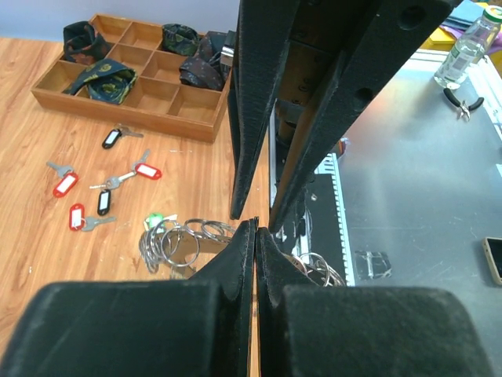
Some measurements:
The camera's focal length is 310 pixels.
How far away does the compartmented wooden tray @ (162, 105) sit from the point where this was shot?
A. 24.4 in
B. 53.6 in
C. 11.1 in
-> A. 24.4 in
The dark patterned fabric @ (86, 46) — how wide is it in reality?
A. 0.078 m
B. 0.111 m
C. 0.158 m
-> A. 0.078 m
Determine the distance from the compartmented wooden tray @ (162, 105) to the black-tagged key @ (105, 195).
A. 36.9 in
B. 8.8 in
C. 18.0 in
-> B. 8.8 in
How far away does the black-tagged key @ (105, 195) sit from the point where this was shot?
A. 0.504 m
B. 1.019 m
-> A. 0.504 m
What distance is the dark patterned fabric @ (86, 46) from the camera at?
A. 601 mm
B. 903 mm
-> A. 601 mm
